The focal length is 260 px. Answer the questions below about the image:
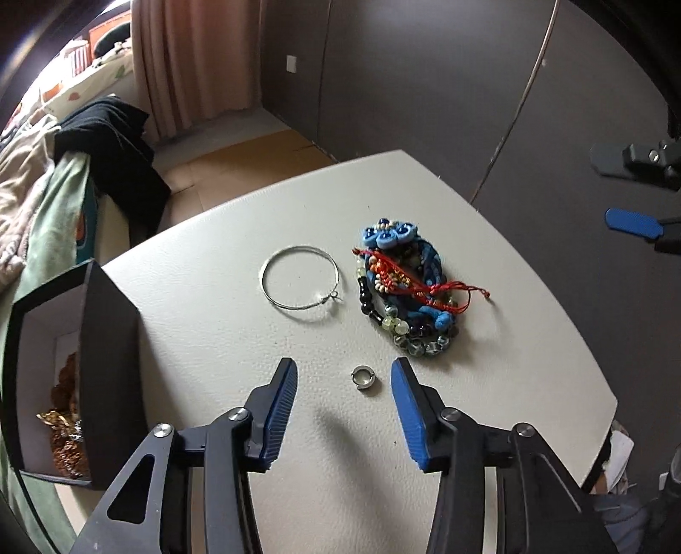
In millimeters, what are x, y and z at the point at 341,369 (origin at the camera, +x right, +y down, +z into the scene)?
(-1, 41, 143)

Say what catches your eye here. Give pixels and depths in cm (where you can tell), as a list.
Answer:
- box (64, 367)
- counter (221, 324): 14.8 cm
- ring (363, 379)

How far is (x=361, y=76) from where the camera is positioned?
61.6 cm

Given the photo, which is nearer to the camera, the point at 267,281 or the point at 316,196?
the point at 267,281

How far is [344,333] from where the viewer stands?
0.154m

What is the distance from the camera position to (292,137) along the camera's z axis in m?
1.079

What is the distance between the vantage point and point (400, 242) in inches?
6.51

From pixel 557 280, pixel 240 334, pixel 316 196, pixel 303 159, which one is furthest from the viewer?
pixel 303 159

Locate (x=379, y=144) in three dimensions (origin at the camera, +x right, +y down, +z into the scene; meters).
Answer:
(0.117, -0.487, 0.737)

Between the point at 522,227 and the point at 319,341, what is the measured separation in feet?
1.852

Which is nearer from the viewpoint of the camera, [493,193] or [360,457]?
[360,457]

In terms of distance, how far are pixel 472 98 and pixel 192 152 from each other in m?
1.212

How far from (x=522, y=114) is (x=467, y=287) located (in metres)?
0.496

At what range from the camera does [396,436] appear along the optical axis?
126 mm

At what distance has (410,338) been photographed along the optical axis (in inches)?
5.80

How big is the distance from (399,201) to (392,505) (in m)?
0.225

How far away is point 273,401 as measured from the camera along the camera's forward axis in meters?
0.084

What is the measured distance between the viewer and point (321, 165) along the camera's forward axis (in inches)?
38.12
